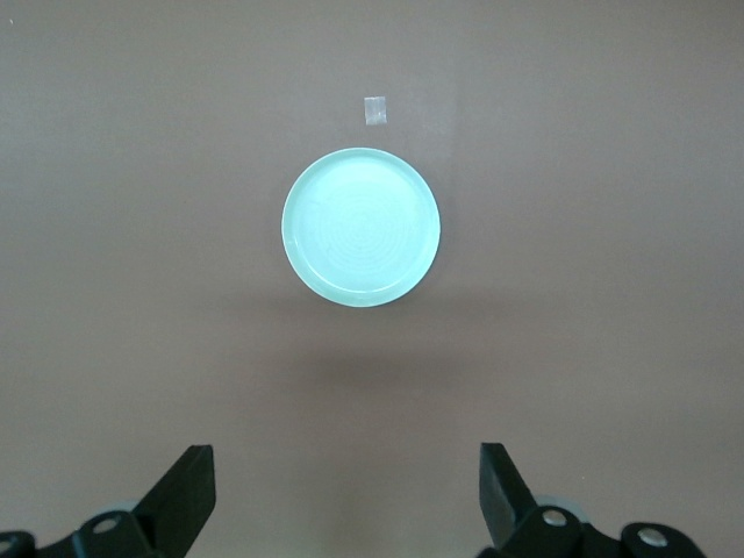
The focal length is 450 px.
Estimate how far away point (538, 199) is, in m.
0.524
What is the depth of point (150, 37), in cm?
50.3
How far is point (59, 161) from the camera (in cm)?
53.5
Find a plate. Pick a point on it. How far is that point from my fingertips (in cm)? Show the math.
Where the fingertips would meet: pixel (347, 454), depth ~ 16.4 cm
Plate: pixel (360, 220), depth ~ 53.5 cm
Ahead = object depth - fingertip depth = 53.5 - 16.4 = 37.1 cm
Right of the fingertips ~ -0.7 cm
Down from the fingertips ~ -13.8 cm
Distance = sqrt(ahead**2 + right**2 + down**2) = sqrt(37.1**2 + (-0.7)**2 + (-13.8)**2) = 39.6 cm
